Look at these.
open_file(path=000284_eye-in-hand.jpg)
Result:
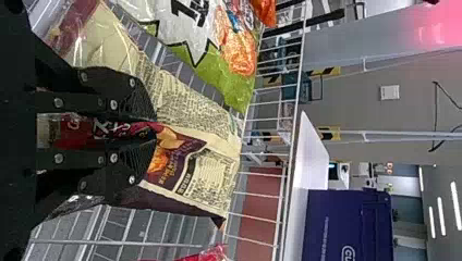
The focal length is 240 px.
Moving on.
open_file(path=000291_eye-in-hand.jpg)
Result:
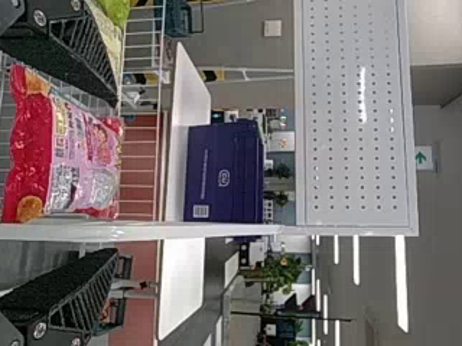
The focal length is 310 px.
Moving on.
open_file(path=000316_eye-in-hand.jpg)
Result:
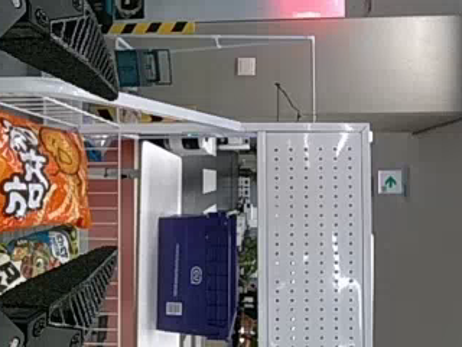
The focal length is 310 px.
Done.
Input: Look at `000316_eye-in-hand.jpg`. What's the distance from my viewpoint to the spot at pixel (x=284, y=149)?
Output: 0.55 m
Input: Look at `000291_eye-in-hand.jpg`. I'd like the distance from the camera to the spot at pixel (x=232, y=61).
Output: 2.39 m
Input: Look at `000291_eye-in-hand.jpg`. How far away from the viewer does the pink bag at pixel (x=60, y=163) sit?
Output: 0.37 m
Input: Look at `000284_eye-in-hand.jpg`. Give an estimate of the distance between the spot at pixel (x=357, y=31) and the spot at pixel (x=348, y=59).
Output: 0.27 m
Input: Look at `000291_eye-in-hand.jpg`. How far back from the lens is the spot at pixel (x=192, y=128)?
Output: 1.47 m
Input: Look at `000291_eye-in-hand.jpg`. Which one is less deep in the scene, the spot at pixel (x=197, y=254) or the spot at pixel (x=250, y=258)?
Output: the spot at pixel (x=197, y=254)
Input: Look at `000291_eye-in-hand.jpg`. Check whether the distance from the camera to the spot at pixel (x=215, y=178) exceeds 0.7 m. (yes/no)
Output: yes
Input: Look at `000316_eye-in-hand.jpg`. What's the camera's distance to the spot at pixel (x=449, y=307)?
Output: 2.30 m
